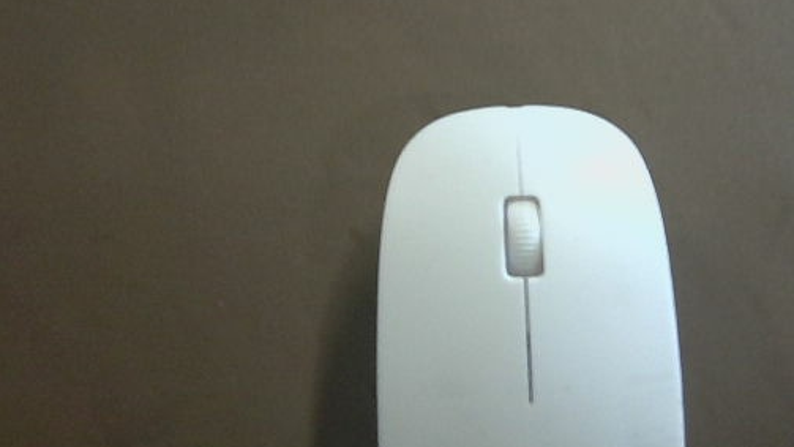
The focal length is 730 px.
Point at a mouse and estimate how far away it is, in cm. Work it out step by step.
Pixel: (529, 368)
Edge pixels: (378, 300), (673, 300)
Span in the image = 673 - 378 = 295 px
Real span: about 4.7 cm
Distance from the camera = focal length * real span / span in the image = 730 * 4.7 / 295 = 11.6 cm
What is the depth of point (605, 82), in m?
0.189
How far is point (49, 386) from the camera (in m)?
0.175
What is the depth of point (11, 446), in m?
0.173
